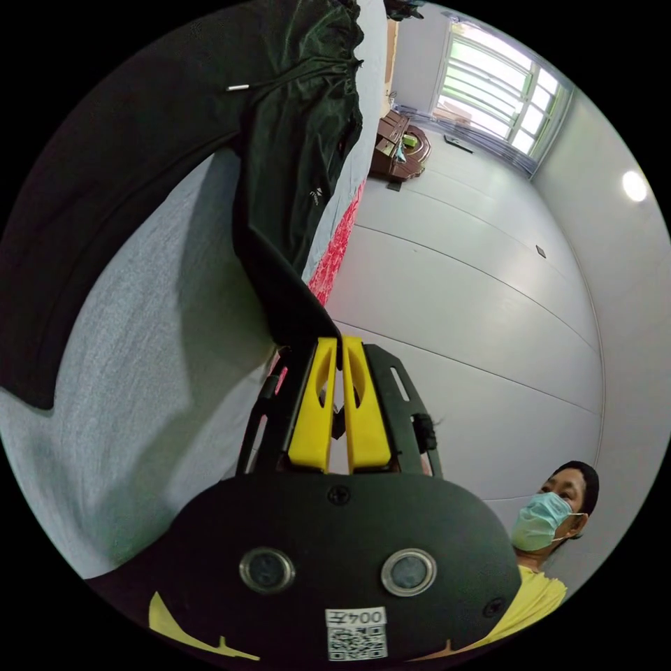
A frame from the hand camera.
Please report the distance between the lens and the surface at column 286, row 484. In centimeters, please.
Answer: Around 4.8 cm
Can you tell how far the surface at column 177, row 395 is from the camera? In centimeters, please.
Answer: Around 16.5 cm
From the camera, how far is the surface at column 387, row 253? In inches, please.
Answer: Around 35.2 in
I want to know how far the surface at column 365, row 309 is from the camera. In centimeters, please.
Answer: Around 82.6 cm
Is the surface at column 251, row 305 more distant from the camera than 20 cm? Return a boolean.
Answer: True
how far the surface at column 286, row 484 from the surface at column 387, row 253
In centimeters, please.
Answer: Around 100.5 cm
